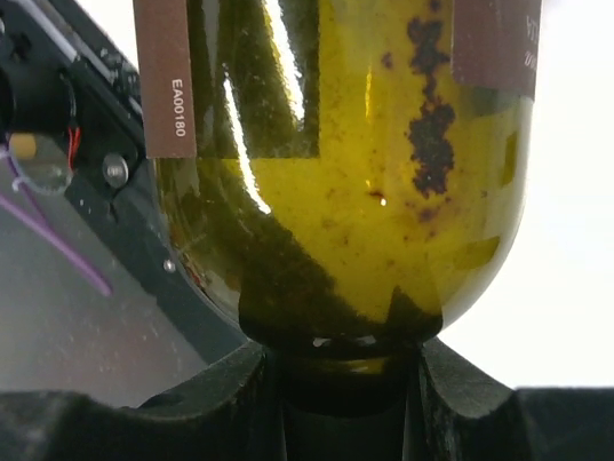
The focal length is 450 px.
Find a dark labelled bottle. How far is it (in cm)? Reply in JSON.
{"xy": [344, 211], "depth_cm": 6.8}
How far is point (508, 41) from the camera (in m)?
0.068
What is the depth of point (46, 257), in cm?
48.4
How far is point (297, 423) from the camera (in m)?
0.095
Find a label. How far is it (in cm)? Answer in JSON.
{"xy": [496, 21], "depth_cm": 6.5}
